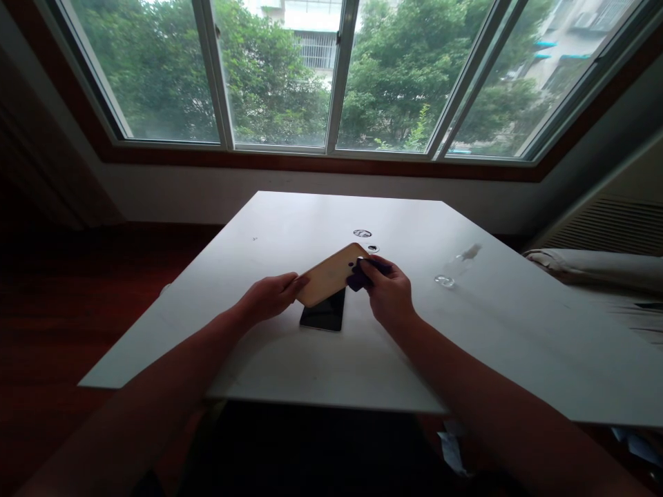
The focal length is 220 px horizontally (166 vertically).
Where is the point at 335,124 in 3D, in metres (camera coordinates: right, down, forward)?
(0.020, -1.009, 1.324)

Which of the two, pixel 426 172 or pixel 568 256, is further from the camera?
pixel 426 172

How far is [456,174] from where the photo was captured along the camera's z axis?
191.8 centimetres

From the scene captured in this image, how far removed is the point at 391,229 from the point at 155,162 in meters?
1.778

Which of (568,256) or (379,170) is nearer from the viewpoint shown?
(568,256)

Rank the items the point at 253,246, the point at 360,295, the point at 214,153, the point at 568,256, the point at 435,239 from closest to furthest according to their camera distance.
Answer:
the point at 360,295 < the point at 253,246 < the point at 435,239 < the point at 568,256 < the point at 214,153

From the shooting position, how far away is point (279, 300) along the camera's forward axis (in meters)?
0.337

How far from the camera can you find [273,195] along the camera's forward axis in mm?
1005

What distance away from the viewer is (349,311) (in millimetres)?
420

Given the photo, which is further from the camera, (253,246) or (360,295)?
(253,246)

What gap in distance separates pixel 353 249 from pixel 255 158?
1.558m

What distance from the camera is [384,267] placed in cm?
39.6

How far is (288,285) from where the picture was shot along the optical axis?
357 millimetres

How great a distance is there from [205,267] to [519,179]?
2.562m

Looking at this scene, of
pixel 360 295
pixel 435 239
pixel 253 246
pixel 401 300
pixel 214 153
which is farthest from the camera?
pixel 214 153

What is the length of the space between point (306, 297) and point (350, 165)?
1.600m

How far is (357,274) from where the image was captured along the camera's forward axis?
15.73 inches

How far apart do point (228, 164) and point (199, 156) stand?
0.667ft

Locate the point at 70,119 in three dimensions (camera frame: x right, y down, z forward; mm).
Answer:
(-1606, -1057, 1132)

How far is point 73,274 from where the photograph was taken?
1.394 m

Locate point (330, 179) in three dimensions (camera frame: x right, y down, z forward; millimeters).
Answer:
(-15, -723, 1710)

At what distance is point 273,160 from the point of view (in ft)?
5.036

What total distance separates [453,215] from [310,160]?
112.0 cm
